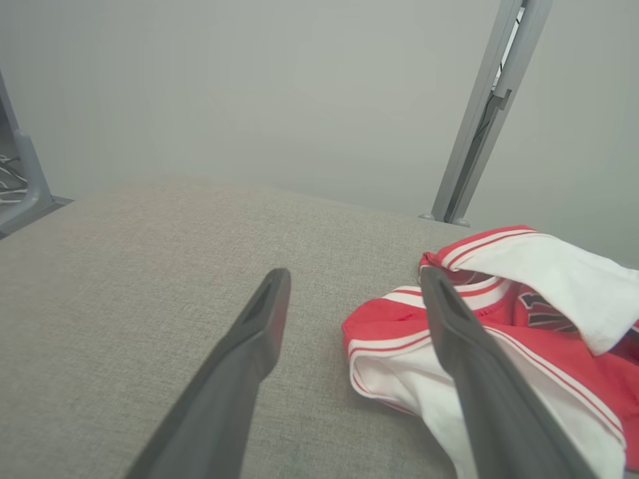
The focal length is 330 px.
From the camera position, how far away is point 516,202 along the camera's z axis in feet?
2.038

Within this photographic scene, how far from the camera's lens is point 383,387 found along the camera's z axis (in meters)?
0.161

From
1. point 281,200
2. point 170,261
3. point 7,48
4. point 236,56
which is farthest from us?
point 7,48

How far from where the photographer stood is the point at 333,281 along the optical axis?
10.21 inches

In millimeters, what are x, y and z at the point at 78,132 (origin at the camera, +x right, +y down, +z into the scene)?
(-524, -235, 774)

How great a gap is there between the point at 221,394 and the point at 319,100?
0.616m

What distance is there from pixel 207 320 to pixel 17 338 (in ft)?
0.349

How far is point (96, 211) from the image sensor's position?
33.9 cm

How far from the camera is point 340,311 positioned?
23.1 cm

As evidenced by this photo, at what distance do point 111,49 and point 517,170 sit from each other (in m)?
0.803

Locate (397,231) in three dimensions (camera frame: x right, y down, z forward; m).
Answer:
(0.085, -0.009, 0.350)

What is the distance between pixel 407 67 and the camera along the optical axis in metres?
0.549

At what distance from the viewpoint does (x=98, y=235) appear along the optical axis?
0.974 ft

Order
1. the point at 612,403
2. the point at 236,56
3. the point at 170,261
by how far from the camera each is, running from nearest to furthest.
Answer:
the point at 612,403 → the point at 170,261 → the point at 236,56

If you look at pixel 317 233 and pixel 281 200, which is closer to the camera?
pixel 317 233

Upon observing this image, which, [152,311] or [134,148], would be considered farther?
[134,148]

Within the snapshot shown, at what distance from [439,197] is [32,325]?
62.5cm

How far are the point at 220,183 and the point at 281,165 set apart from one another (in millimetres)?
287

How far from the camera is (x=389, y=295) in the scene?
0.699 feet

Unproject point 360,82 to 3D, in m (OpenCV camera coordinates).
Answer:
(0.072, -0.275, 0.580)

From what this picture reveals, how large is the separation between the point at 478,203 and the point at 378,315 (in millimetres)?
546

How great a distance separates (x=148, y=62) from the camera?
655 millimetres

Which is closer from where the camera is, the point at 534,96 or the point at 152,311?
the point at 152,311
